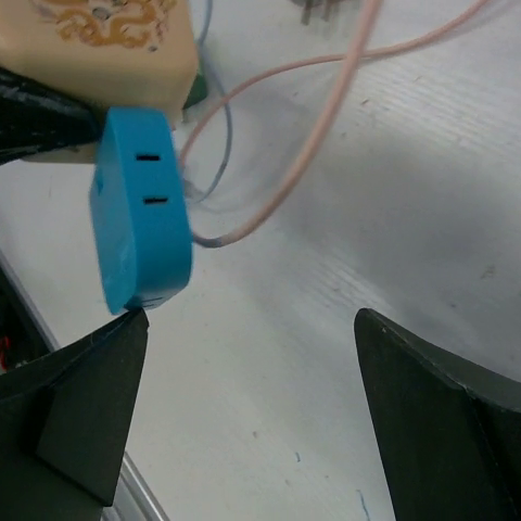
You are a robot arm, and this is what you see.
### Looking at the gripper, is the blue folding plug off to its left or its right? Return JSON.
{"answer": "left"}

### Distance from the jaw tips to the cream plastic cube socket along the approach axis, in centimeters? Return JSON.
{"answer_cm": 3.5}

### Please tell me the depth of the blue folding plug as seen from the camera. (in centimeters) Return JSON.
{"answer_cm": 11.1}

